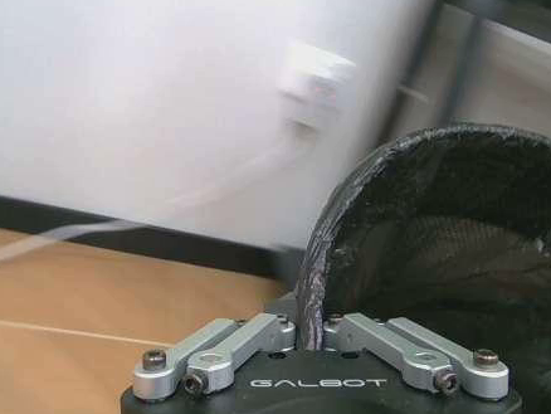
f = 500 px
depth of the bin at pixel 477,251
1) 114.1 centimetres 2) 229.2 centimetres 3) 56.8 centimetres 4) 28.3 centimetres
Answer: 4)
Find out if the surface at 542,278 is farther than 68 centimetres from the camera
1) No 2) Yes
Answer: 1)
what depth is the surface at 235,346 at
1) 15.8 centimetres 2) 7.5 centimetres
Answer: 1)
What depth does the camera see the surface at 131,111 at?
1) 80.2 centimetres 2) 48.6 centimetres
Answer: 1)
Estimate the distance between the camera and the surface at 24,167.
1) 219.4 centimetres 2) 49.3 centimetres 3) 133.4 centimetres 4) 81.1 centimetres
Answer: 4)
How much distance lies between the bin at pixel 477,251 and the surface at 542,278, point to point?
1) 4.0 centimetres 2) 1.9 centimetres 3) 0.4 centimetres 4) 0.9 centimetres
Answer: 1)
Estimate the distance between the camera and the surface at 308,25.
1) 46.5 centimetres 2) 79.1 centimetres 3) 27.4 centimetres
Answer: 2)
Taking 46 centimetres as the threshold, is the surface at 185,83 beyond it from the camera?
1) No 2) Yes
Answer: 2)
